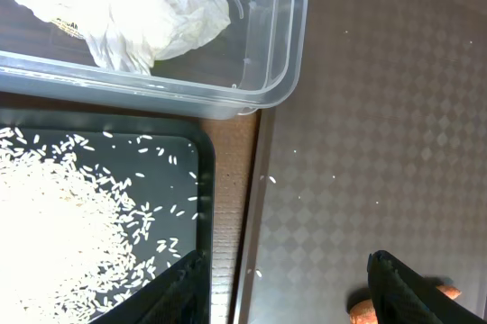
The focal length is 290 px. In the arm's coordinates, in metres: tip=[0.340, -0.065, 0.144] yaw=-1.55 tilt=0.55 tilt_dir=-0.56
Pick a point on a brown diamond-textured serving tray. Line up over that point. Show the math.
Brown diamond-textured serving tray: at (390, 158)
Where the gripper would land: (226, 202)
Error right in the image: about 0.156 m
Error up in the image: about 0.038 m
Image right, in the arm's axes = (cos(yaw), sin(yaw)) = (cos(-1.55), sin(-1.55)) = (0.021, -1.000)
Image up, in the arm's axes = (-sin(yaw), cos(yaw)) = (1.000, 0.021)
Move = error right * image right + error up * image up = 0.156 * (0.021, -1.000) + 0.038 * (1.000, 0.021) = (0.041, -0.155) m
Target = tip + move = (0.340, -0.065) + (0.041, -0.155) = (0.381, -0.220) m
Distance to move = sqrt(0.041^2 + (-0.155)^2) = 0.160 m
Lined up before the move (within 0.02 m)? 0.160 >= 0.02, so no
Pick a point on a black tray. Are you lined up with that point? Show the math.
Black tray: at (168, 185)
Where the gripper would land: (226, 202)
Error right in the image: about -0.044 m
Error up in the image: about 0.015 m
Image right, in the arm's axes = (cos(yaw), sin(yaw)) = (cos(-1.55), sin(-1.55)) = (0.021, -1.000)
Image up, in the arm's axes = (-sin(yaw), cos(yaw)) = (1.000, 0.021)
Move = error right * image right + error up * image up = -0.044 * (0.021, -1.000) + 0.015 * (1.000, 0.021) = (0.014, 0.044) m
Target = tip + move = (0.340, -0.065) + (0.014, 0.044) = (0.354, -0.021) m
Distance to move = sqrt(0.014^2 + 0.044^2) = 0.046 m
Lined up (within 0.02 m)? 0.046 >= 0.02, so no
